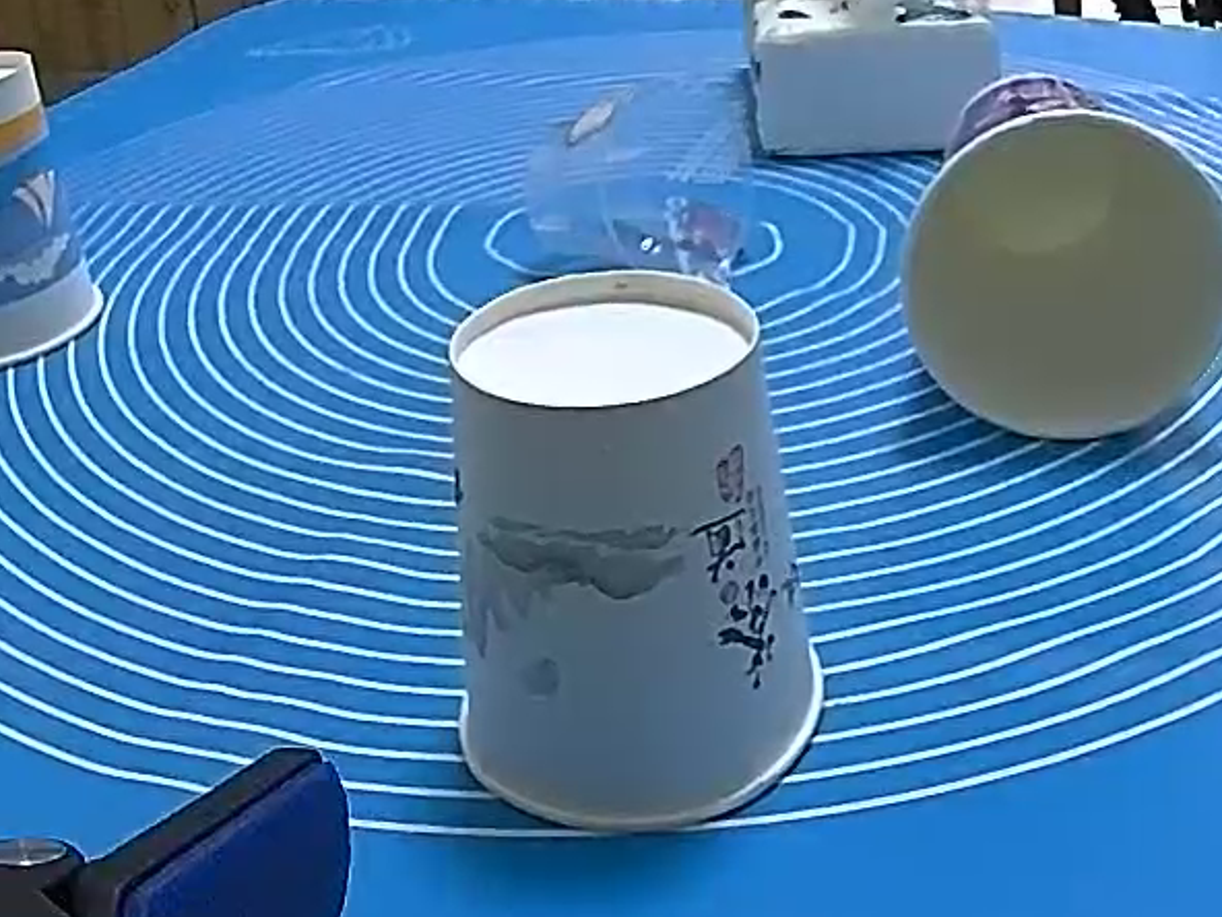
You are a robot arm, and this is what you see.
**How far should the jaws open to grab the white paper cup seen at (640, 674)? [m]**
0.055 m

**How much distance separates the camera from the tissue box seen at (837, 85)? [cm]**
Its depth is about 54.7 cm.

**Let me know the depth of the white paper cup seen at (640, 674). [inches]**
Close to 9.6 in.

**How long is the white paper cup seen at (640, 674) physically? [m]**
Around 0.095 m long.

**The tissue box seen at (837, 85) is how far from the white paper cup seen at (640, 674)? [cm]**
It's about 34.3 cm.

